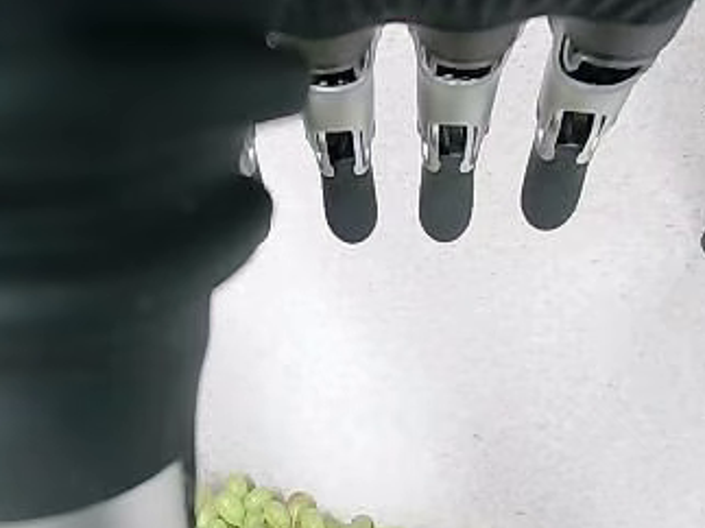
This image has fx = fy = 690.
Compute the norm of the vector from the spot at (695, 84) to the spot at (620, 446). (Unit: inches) 14.5
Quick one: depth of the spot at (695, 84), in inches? 28.5
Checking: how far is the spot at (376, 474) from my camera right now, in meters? 0.602
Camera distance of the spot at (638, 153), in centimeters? 70.2
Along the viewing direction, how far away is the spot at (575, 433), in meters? 0.603
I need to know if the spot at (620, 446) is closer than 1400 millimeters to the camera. yes
